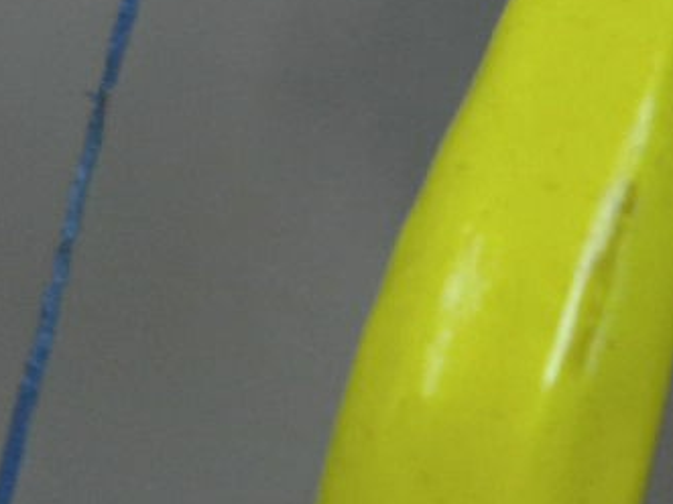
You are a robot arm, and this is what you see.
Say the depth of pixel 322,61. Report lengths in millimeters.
366 millimeters
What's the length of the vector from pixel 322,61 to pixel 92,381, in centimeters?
16.3 centimeters
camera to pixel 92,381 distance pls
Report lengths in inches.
15.7 inches
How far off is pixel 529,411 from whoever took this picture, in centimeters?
11.7 centimeters
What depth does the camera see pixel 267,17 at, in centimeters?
37.3 centimeters
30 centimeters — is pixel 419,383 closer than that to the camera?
Yes
